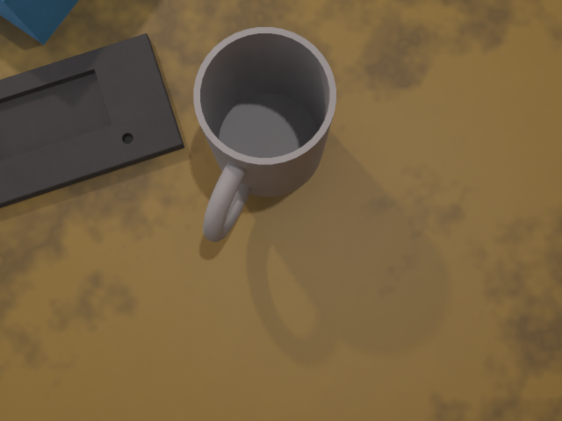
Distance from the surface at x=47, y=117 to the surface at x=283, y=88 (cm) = 14
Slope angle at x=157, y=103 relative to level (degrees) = 0
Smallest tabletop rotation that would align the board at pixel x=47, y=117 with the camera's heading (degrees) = 72
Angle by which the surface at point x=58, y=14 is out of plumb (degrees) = 0
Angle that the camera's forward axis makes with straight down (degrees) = 8
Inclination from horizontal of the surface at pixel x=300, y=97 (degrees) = 90
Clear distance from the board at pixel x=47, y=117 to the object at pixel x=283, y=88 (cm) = 2
